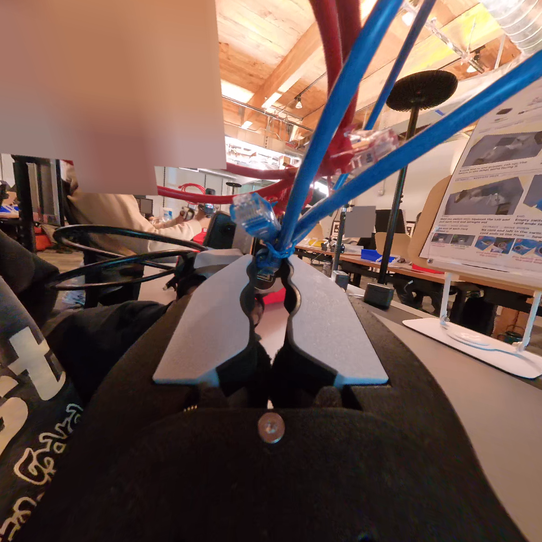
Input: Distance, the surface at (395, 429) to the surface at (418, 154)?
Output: 76mm.
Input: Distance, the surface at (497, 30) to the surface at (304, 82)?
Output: 2531mm.
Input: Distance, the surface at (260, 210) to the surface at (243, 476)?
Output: 85mm.
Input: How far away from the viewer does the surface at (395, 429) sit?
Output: 50mm.
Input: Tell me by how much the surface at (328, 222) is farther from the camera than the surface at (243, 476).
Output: 4848mm.
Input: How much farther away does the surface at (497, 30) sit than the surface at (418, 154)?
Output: 2147mm.
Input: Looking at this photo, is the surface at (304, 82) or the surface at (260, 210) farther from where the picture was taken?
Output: The surface at (304, 82).
